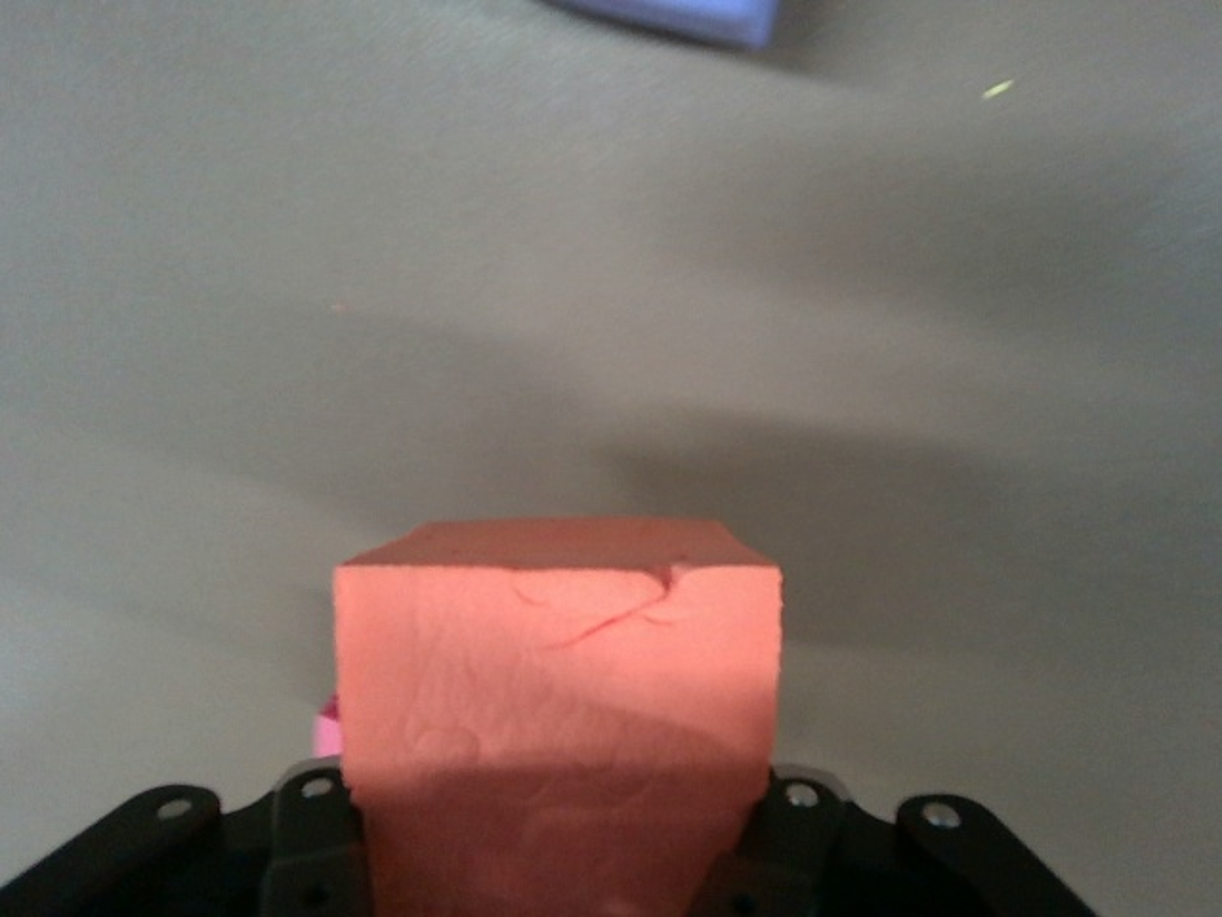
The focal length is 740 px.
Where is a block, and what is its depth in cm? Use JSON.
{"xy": [558, 682], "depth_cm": 10.7}
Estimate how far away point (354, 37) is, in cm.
19.0
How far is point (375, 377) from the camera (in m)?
0.232
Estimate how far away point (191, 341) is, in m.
0.240
